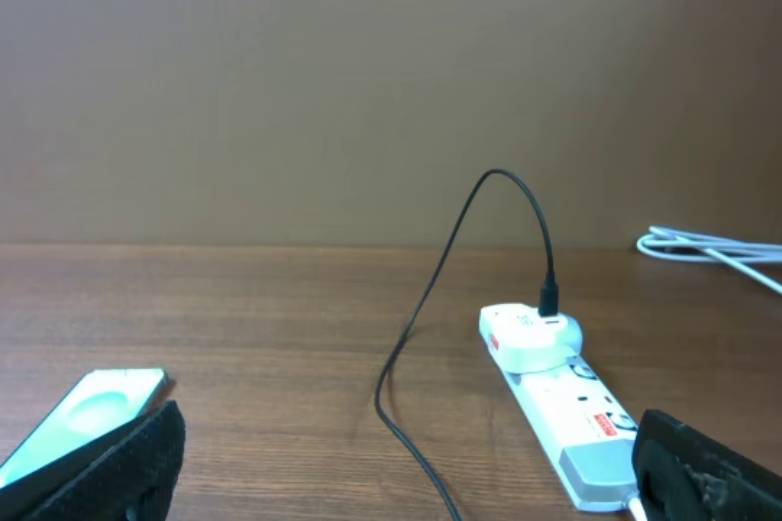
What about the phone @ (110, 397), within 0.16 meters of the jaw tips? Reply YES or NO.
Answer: NO
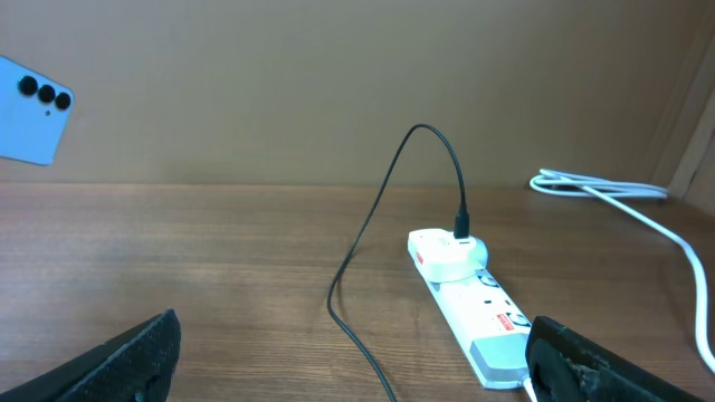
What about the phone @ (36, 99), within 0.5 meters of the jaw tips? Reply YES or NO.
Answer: YES
